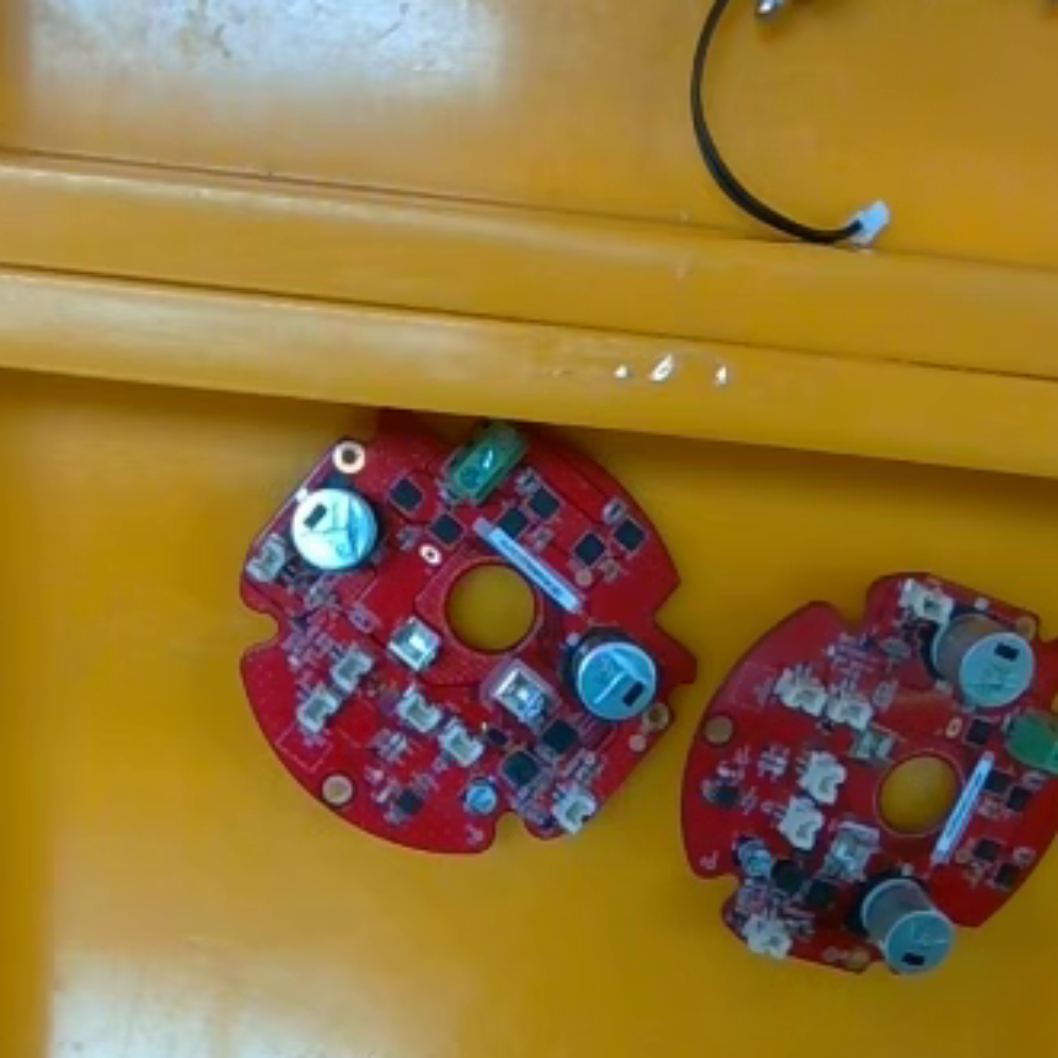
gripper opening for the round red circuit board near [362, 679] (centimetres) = 9
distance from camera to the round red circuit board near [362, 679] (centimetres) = 26
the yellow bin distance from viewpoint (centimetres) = 24
